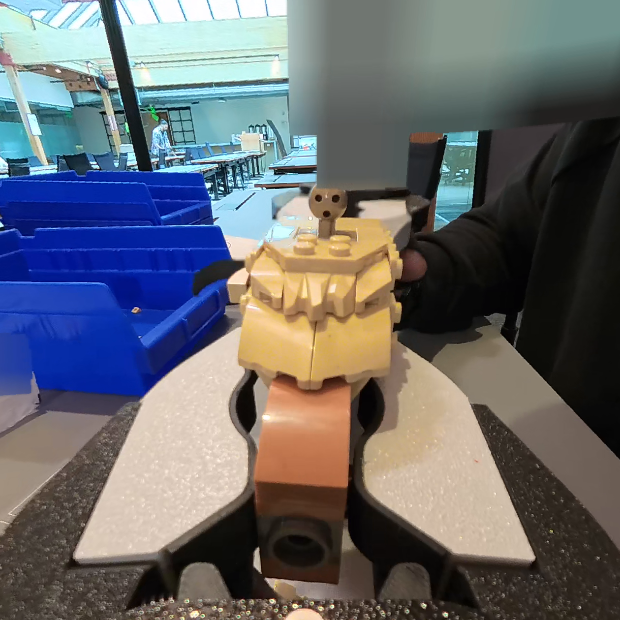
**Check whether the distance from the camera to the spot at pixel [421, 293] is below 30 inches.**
yes

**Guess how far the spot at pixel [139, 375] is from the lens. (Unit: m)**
0.313 meters

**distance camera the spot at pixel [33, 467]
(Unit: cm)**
25.2 centimeters

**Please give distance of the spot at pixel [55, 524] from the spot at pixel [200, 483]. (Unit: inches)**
0.9 inches

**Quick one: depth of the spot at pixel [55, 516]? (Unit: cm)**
6.2 centimeters

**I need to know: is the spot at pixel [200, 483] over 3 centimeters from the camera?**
yes

